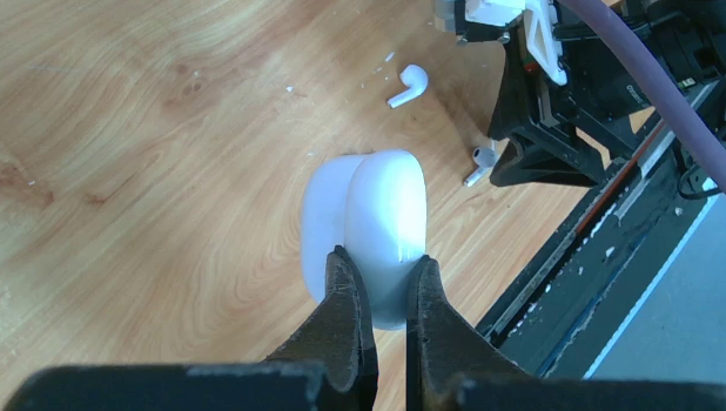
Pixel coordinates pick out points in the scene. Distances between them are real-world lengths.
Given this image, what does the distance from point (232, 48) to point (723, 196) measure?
0.568 m

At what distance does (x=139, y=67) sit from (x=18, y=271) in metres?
0.113

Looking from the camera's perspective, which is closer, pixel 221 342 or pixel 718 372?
pixel 221 342

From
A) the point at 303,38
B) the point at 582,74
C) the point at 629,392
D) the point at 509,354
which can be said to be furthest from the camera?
the point at 509,354

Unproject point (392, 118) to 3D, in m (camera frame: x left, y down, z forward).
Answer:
(-0.020, -0.057, 0.333)

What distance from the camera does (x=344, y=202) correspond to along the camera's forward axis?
14.9 centimetres

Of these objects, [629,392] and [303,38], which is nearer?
[629,392]

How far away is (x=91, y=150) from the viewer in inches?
10.04

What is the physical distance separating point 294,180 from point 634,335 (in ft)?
1.370

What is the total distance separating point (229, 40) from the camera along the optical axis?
0.275m

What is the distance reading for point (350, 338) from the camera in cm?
8.8

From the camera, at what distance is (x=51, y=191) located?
0.250 m

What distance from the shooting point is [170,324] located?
289 mm

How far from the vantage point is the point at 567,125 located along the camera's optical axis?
0.259m

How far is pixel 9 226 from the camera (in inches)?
9.65

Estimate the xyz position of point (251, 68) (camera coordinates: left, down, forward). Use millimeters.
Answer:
(60, -75, 284)

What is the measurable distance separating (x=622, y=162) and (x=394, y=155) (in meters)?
0.395

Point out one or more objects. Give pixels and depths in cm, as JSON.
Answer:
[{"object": "white charging case", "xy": [368, 223], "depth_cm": 13.9}]
